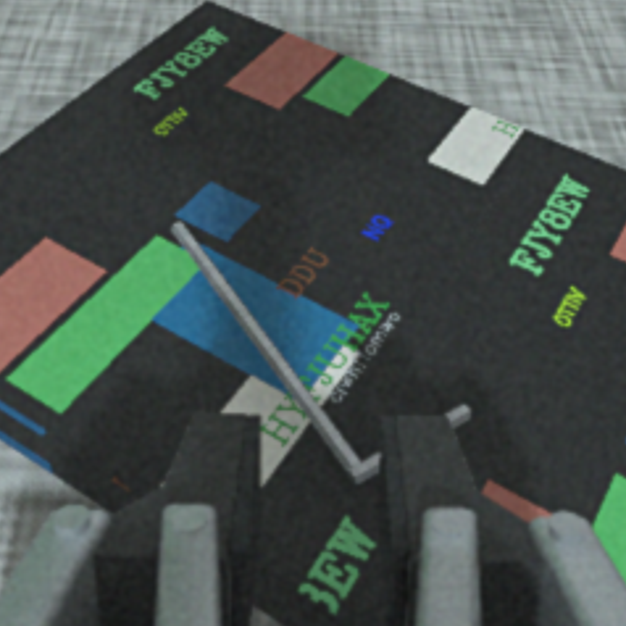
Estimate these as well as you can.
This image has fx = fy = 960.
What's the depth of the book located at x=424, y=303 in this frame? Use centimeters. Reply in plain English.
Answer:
The camera is separated from the book located at x=424, y=303 by 22.2 cm.
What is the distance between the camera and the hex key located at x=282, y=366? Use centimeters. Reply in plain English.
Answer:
In this image, the depth of the hex key located at x=282, y=366 is roughly 20.5 cm.
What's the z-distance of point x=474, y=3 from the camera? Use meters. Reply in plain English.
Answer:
The camera sees point x=474, y=3 at a depth of 0.332 m.
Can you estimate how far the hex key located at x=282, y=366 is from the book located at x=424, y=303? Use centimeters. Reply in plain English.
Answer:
The vector from the book located at x=424, y=303 to the hex key located at x=282, y=366 has a length of 3.9 cm.
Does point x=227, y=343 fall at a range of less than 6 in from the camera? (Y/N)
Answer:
N
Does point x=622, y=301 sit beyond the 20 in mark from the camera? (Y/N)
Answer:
N
